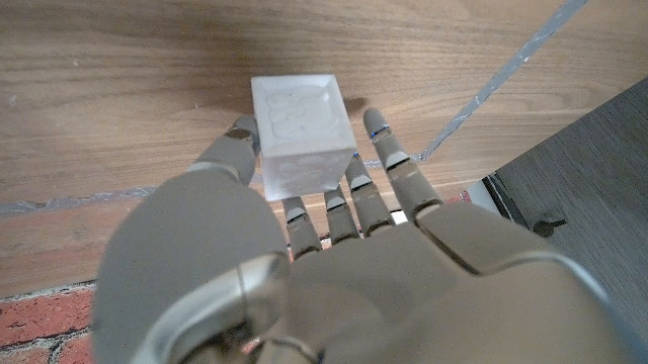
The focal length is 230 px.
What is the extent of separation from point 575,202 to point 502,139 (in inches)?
52.37

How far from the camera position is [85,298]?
0.374 m

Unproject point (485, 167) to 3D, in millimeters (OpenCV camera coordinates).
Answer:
(284, -32, 386)

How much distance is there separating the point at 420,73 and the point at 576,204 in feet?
5.086

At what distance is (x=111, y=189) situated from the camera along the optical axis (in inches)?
7.46

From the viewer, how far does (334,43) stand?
12.7 cm

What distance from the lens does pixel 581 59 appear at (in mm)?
196

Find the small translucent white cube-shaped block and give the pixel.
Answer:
(301, 134)

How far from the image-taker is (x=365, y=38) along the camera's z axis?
0.130 m

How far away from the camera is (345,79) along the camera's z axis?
151 millimetres

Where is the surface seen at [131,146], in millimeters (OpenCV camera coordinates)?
(-129, -26, 154)

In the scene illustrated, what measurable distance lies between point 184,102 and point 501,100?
0.902ft

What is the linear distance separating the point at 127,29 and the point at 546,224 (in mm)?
1775

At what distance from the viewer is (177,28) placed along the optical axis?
10.2cm

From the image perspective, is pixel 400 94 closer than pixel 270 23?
No

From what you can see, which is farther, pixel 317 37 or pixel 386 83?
pixel 386 83

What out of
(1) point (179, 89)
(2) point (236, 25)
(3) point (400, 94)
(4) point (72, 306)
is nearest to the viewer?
(2) point (236, 25)

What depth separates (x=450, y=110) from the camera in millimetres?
214
